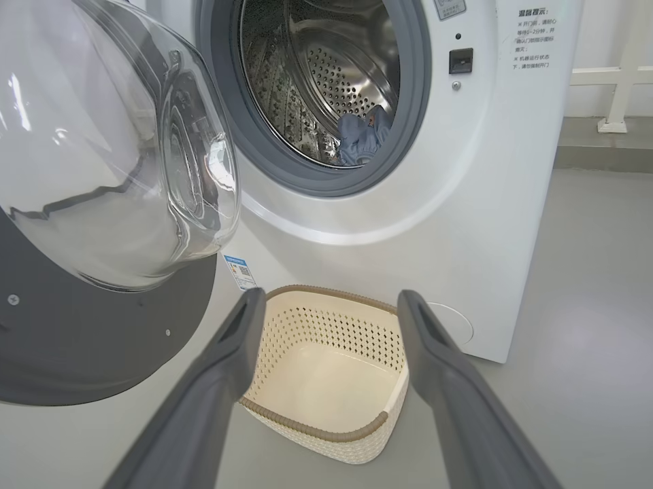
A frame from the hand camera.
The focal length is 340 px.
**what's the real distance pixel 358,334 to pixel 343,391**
around 9.5 cm

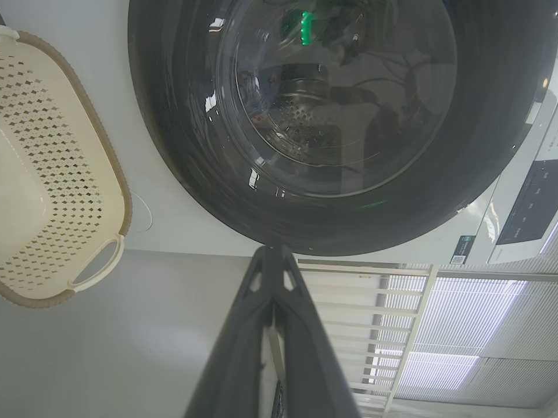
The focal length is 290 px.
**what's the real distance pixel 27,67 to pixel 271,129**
around 29.9 cm

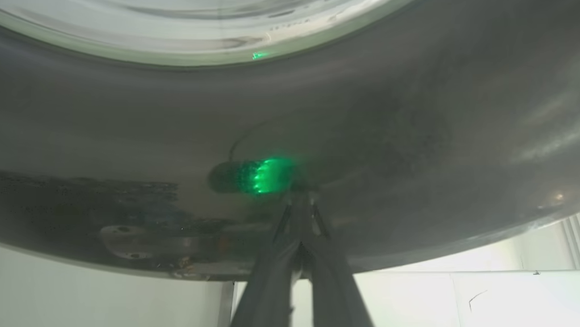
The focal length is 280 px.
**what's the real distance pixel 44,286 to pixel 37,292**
around 1.5 cm

